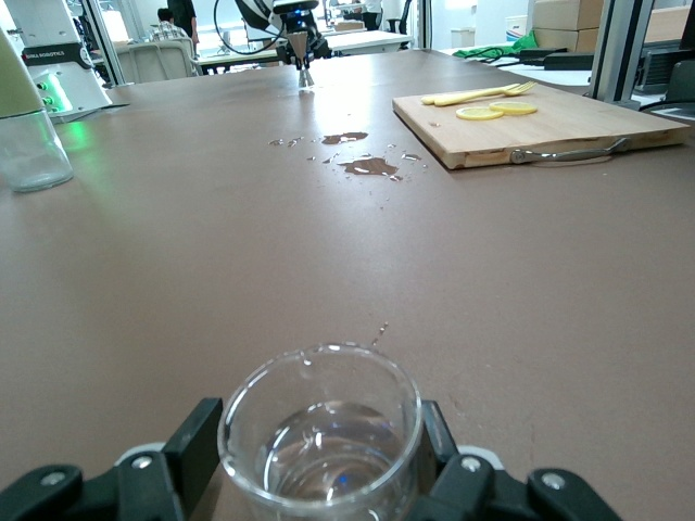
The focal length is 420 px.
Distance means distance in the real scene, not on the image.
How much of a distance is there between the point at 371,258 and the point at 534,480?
18.6 centimetres

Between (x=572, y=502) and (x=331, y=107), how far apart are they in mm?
737

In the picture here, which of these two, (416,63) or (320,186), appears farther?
(416,63)

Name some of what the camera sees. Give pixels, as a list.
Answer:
- glass cup (321, 443)

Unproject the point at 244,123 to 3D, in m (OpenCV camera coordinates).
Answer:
(-0.178, -0.236, 0.709)

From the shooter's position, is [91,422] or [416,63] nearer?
[91,422]

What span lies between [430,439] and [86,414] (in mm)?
153

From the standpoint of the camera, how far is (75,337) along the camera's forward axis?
234 millimetres

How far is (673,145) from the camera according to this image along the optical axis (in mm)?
410

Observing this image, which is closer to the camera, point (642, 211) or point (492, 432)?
point (492, 432)

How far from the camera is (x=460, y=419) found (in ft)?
0.54

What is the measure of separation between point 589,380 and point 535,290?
0.07 metres

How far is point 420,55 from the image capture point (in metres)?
1.39

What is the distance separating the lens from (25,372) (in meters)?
0.21

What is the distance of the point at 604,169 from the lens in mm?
373

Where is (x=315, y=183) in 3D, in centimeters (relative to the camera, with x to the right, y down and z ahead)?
(-3.4, -7.8, 41.4)

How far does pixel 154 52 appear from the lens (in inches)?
92.43

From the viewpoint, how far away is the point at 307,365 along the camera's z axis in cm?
17.1
